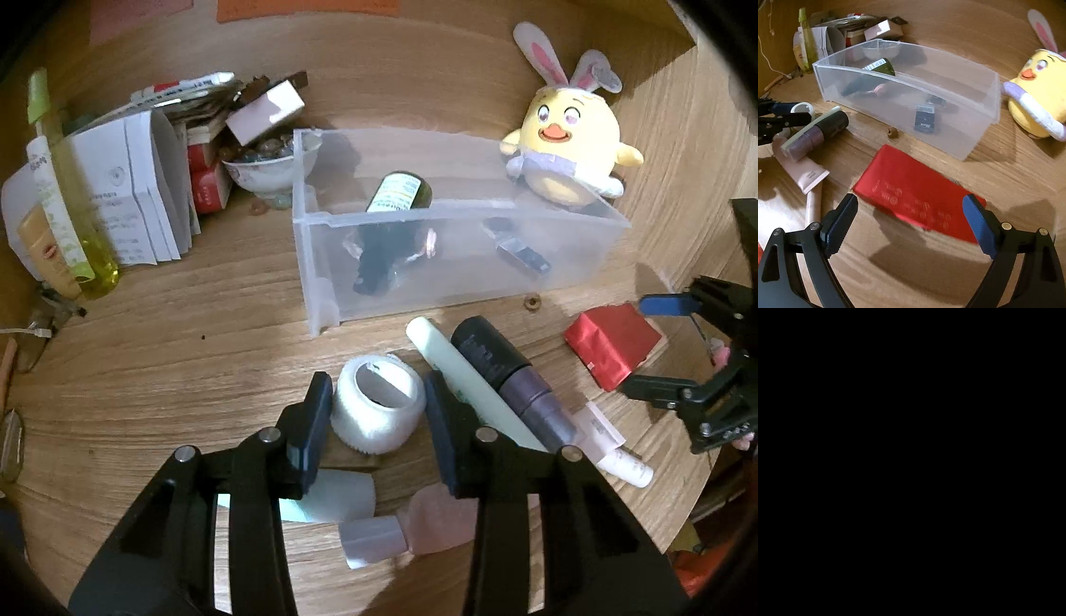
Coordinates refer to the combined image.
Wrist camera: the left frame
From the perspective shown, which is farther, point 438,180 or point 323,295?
point 438,180

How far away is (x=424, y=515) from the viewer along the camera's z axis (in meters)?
0.090

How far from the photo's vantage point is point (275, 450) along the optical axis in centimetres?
7.0

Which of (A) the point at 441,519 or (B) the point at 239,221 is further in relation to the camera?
(B) the point at 239,221

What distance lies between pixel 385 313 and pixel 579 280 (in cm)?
17.9

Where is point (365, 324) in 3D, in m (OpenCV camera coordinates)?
(-0.008, 0.011, 0.176)

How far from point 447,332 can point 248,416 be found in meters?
0.124

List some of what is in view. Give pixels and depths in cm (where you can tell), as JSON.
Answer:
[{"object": "pale green tube", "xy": [454, 374], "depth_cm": 13.1}, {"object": "yellow bottle", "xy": [75, 203]}, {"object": "dark purple bottle", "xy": [511, 374], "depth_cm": 12.0}, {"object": "white tape roll", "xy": [377, 409], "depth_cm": 10.1}, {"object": "yellow plush chick", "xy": [569, 157], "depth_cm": 26.0}, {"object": "bowl", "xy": [269, 166], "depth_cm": 22.6}]

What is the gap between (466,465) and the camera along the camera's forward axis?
0.066m

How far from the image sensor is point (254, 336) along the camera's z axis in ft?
0.536

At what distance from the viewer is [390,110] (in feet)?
1.010

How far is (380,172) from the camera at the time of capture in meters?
0.257

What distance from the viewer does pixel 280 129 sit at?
0.244m

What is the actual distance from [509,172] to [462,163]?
0.067 meters

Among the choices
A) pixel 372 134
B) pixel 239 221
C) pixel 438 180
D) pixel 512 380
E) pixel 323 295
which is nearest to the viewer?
pixel 512 380

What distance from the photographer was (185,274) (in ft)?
0.639

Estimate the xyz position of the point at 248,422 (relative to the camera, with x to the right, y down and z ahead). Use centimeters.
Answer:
(-6.5, 5.8, 12.8)

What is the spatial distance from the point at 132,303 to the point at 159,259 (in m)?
0.047
